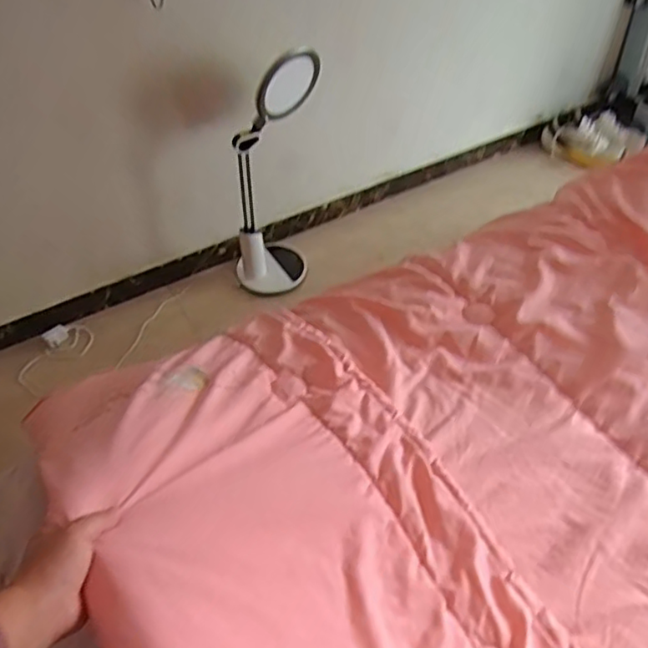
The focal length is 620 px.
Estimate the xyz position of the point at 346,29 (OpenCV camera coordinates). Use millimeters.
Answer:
(57, -736, 1563)

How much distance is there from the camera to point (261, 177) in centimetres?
156.3

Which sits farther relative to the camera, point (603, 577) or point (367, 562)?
point (603, 577)

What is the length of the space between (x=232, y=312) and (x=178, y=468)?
1.082 metres

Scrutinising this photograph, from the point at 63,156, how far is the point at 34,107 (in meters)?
0.144

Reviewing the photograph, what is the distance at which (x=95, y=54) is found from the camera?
3.876ft

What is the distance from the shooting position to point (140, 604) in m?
0.506

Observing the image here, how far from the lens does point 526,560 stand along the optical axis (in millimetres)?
733

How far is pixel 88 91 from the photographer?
1.225 meters

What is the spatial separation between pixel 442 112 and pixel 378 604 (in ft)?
5.383

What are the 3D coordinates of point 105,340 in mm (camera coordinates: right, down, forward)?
(-573, 43, 1636)

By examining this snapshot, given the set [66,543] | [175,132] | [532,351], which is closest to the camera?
[66,543]

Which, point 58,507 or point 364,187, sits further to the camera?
point 364,187

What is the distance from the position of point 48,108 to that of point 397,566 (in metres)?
1.029

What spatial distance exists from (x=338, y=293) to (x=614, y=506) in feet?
1.806

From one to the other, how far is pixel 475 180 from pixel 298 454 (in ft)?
5.055

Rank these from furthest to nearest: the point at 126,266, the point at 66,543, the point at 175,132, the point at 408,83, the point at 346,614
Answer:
the point at 408,83 > the point at 126,266 > the point at 175,132 > the point at 346,614 > the point at 66,543

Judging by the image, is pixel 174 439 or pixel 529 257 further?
pixel 529 257

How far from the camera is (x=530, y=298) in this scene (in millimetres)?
1042

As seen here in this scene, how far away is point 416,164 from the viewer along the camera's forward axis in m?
1.983

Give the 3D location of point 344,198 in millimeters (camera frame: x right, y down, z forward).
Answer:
(62, -379, 1880)

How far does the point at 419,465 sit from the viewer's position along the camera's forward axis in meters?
0.757

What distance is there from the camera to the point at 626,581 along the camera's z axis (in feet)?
2.436
